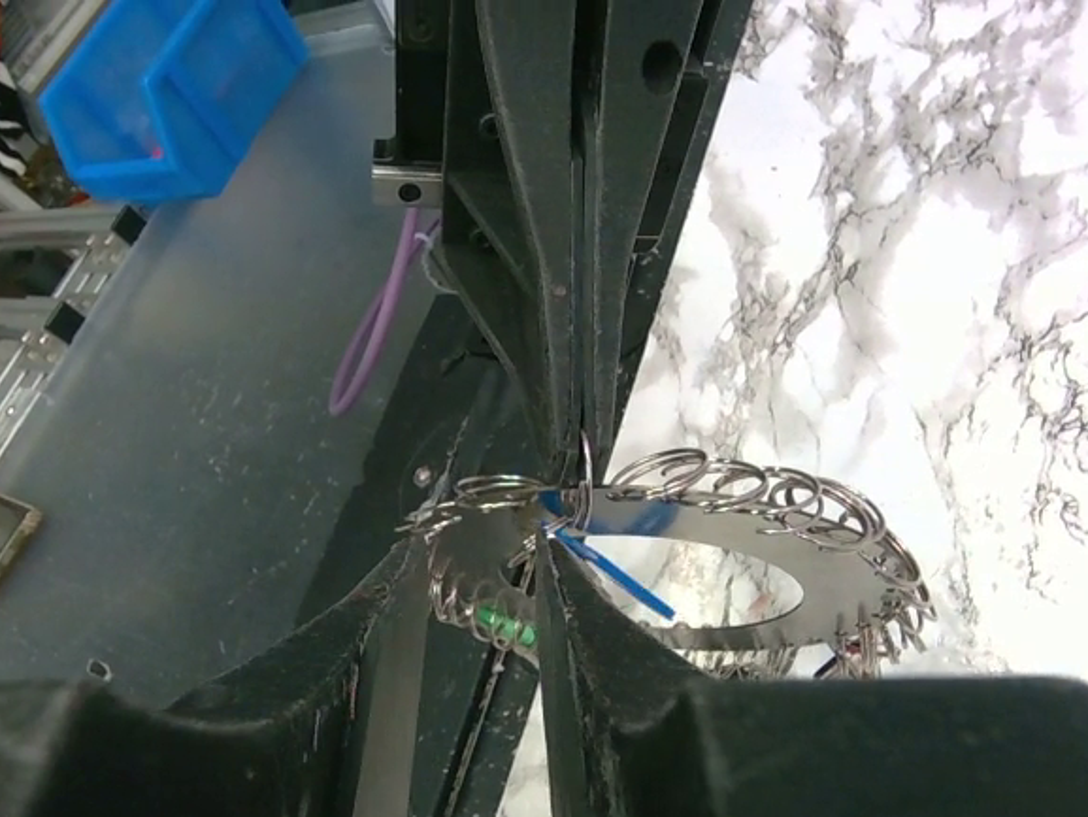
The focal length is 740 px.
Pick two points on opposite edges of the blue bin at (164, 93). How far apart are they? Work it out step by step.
Real size ~ 18.2 cm
Opposite edges: (88, 34), (252, 142)
Size in pixels = sqrt((252 - 88)**2 + (142 - 34)**2) = 196 px
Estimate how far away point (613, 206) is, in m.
0.14
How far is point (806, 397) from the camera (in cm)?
36.8
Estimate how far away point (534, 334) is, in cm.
15.9
